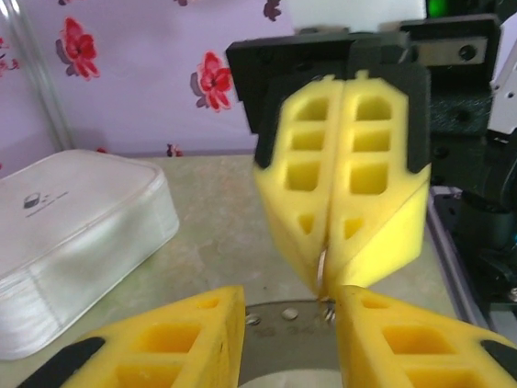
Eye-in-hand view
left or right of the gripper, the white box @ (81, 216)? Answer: left
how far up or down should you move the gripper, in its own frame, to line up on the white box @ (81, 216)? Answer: down: 17.1 cm
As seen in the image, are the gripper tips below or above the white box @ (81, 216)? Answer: below
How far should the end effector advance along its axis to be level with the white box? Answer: 25.0 cm
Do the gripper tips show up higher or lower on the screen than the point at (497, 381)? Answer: higher
